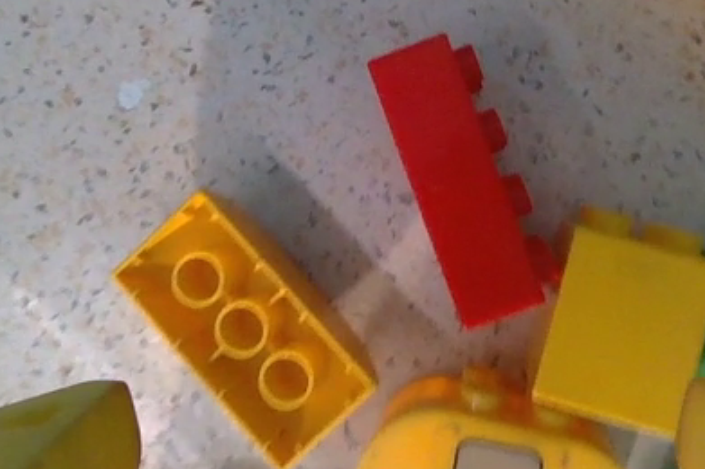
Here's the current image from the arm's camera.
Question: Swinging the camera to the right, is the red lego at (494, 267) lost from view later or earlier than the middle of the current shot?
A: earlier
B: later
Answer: B

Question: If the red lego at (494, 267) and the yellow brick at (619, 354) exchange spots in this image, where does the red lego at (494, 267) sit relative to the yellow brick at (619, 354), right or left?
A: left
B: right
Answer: B

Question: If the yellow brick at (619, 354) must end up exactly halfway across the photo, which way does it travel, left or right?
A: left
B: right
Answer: A

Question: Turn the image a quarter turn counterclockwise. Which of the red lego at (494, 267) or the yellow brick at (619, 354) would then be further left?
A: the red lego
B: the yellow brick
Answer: A

